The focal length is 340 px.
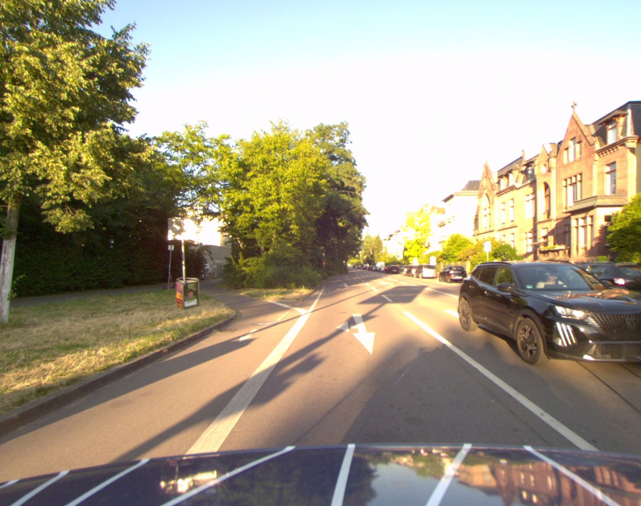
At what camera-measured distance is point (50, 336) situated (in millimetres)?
8154

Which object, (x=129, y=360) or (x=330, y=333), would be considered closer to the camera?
(x=129, y=360)

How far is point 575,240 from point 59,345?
102ft

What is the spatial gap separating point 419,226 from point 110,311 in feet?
234

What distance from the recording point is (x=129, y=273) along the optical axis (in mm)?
26531

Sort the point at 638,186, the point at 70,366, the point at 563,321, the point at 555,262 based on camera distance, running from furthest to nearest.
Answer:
the point at 555,262, the point at 638,186, the point at 70,366, the point at 563,321

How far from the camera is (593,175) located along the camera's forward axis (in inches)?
1011

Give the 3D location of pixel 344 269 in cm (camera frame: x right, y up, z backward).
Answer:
(527, -332, -6843)

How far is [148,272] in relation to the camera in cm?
2924

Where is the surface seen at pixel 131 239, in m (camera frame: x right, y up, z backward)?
(-13.24, 0.85, -25.85)

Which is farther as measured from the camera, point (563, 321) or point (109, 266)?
point (109, 266)

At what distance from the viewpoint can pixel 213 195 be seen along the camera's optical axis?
79.6ft

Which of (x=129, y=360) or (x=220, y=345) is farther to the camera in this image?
(x=220, y=345)

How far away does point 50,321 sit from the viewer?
1067 cm

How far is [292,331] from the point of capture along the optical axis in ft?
30.0

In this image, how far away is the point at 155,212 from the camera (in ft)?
91.8

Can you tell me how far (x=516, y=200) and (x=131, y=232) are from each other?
1533 inches

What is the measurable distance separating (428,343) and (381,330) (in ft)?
5.95

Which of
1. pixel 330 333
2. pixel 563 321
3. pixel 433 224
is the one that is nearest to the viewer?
pixel 563 321

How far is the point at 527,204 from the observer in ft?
119

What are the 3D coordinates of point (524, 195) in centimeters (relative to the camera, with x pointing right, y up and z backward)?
(2283, 639, -3654)

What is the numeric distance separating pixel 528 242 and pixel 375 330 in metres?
35.3

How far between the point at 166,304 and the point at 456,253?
3790cm
